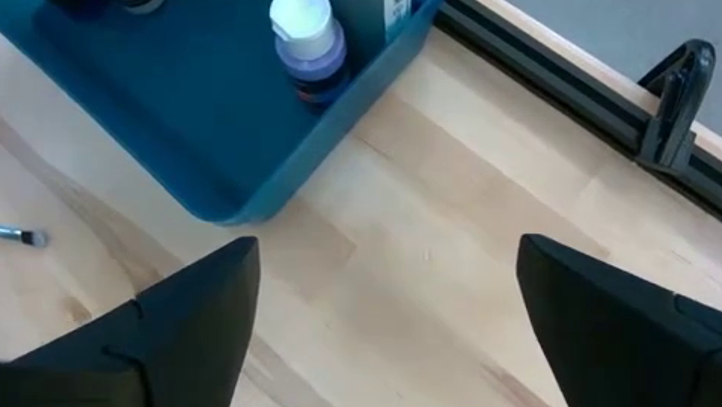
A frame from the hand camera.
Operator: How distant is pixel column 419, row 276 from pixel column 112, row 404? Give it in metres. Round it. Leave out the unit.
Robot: 0.24
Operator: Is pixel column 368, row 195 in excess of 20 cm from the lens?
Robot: Yes.
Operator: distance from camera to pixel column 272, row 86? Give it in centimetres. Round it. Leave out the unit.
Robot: 31
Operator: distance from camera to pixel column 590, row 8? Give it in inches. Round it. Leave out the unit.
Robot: 47
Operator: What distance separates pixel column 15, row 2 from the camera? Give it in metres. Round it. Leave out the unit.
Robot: 0.32
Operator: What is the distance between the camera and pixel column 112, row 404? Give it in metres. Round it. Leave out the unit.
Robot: 0.05
